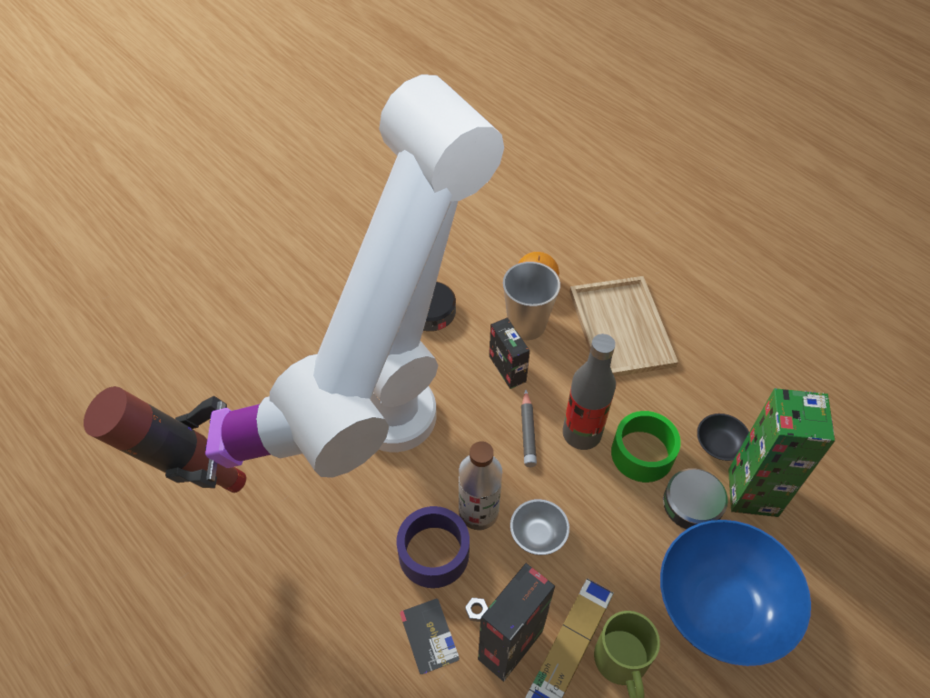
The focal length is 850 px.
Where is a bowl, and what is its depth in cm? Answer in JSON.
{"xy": [539, 527], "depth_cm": 118.9}
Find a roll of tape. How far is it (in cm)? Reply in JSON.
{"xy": [427, 522], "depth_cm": 117.2}
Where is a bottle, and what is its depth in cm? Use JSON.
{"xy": [590, 396], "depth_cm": 114.9}
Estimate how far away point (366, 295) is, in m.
0.899
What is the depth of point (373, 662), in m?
1.085
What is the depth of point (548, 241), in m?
1.506
